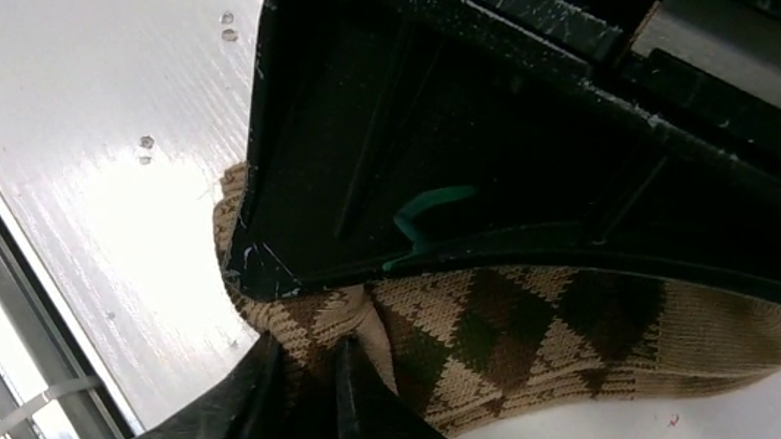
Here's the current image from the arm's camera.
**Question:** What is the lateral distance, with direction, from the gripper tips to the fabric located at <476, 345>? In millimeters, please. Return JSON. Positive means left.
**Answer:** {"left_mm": -42}

